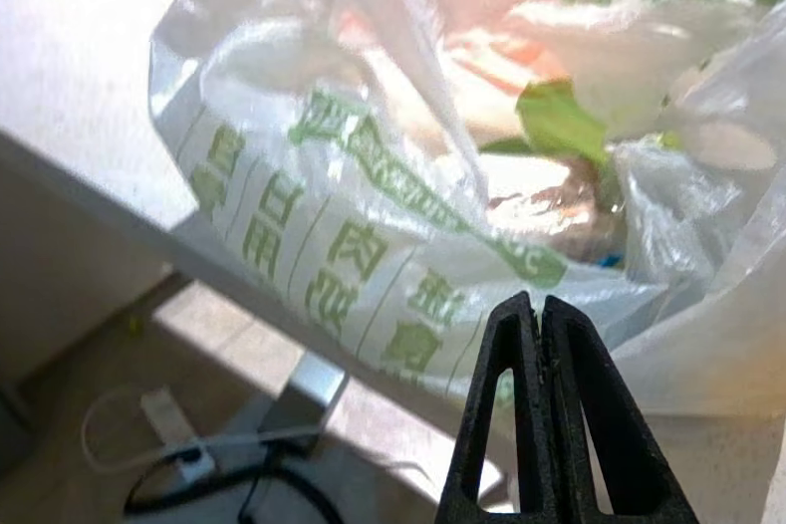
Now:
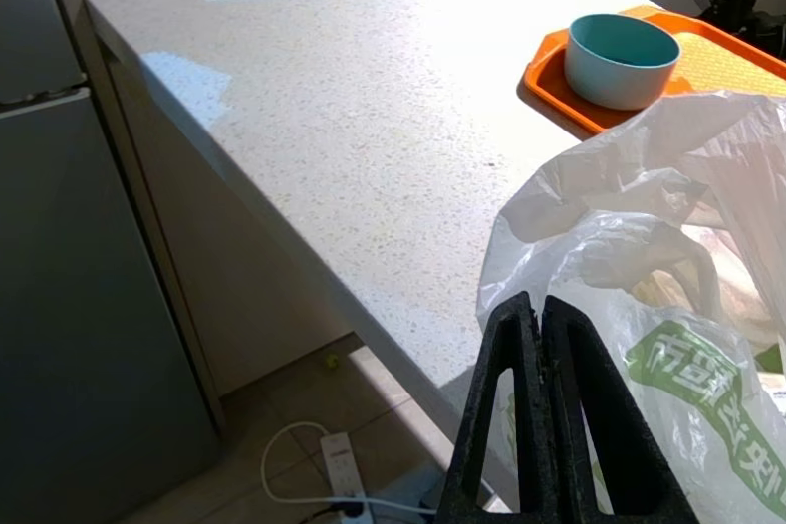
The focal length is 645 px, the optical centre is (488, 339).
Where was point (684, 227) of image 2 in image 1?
[335, 36]
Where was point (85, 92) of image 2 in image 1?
out of view
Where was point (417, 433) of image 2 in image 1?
[243, 371]
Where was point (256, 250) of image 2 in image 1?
[3, 213]
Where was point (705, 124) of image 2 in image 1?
out of view
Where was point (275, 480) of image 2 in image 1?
[101, 452]
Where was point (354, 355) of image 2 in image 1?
[158, 314]
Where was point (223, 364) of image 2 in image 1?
[4, 346]
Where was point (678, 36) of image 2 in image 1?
out of view
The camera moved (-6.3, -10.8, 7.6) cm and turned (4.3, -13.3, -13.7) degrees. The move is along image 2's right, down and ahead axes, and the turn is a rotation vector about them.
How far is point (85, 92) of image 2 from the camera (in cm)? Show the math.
Same point in image 1: out of view, so can't triangulate
Depth by eye: about 64.7 cm
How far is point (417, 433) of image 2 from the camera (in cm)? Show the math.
Same point in image 1: (243, 371)
Lens distortion: small
With the camera's turn undone = (243, 371) rotated by (-4.3, 13.3, 13.7) degrees = (395, 378)
Disparity in y = 378 - 433 = -55 px
Pixels from centre = 378 - 339 = 39 px
Depth = (focal length * move down - pixels from centre * move ahead) / disparity = (645 * (-10.8) - 39 * 7.6) / (-55) = (-6966 - 296.4) / (-55) = -7262.4 / (-55) = 132.0 cm
